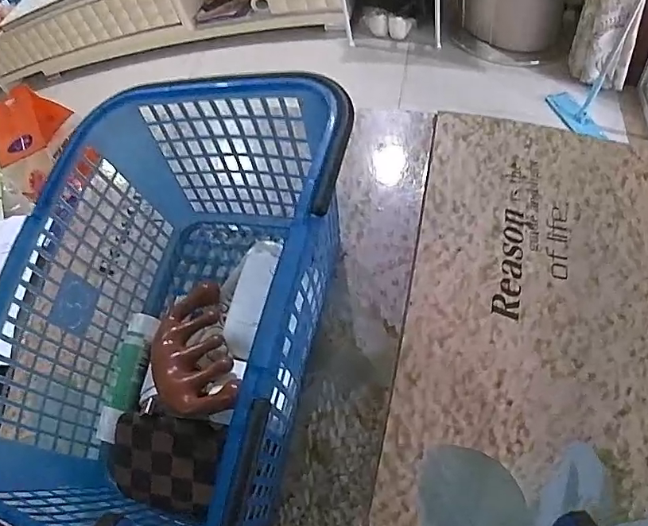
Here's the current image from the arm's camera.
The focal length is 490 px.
Input: Estimate how far from the lens the basket near (64, 264) is. Answer in inches.
Output: 11 inches, roughly.
Input: How far off is the surface at (139, 451) from whoever took this picture in inches?
Output: Its depth is about 11 inches.
Input: The surface at (354, 69) or the stone table near (581, 391), which one's closer?
Output: Closer: the stone table near (581, 391)
Input: Which is nearest the camera out of the surface at (166, 253) and the massager near (188, 358)?
Output: The massager near (188, 358), I think.
Input: the depth at the surface at (117, 390) in inches?
Output: Roughly 12 inches.
Input: Give the depth of the surface at (186, 219) relative to the camera. Answer in inches.
Output: I'd estimate 15 inches.
Input: Let me know the depth of the surface at (9, 25). Answer in inches.
Output: 64 inches or so.
